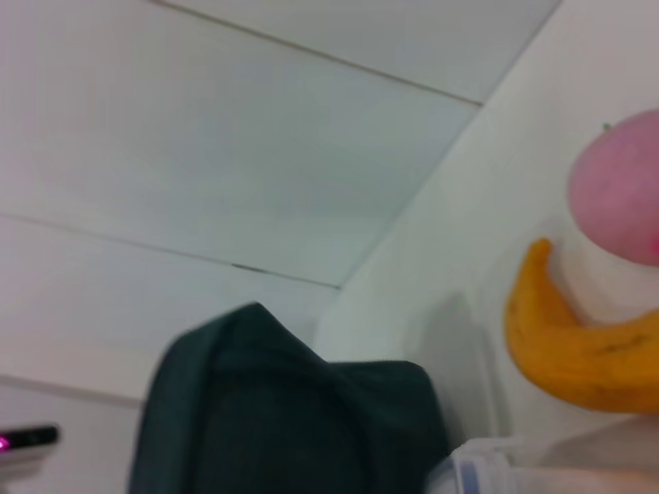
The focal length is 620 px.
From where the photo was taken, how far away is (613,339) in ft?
0.826

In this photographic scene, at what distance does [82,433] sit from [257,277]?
800 mm

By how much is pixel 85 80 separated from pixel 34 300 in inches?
18.84

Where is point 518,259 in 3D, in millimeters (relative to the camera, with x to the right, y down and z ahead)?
(116, 7, 398)

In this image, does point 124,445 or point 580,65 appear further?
point 124,445

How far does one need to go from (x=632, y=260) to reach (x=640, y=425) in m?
0.069

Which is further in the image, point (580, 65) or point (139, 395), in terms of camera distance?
point (139, 395)

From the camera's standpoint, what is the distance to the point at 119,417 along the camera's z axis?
135.9 centimetres

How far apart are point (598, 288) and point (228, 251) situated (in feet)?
1.593

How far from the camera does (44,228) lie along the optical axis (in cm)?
70.5

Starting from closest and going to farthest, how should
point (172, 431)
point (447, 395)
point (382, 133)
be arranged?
1. point (172, 431)
2. point (447, 395)
3. point (382, 133)

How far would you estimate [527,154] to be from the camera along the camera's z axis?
421 mm

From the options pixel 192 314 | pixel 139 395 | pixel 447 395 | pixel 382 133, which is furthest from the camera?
pixel 139 395

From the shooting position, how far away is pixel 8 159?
59.6cm

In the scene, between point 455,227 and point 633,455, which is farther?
point 455,227

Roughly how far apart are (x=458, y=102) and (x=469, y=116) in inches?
0.87

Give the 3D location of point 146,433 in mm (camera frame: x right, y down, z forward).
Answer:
(-111, 108, 367)

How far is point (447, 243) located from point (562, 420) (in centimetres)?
22.6

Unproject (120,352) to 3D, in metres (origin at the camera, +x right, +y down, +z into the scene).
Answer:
(-0.357, 0.172, 1.039)

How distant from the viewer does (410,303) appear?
1.868 ft

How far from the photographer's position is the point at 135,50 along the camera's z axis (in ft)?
1.561

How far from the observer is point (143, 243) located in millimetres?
717

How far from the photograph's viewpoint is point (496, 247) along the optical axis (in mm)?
432
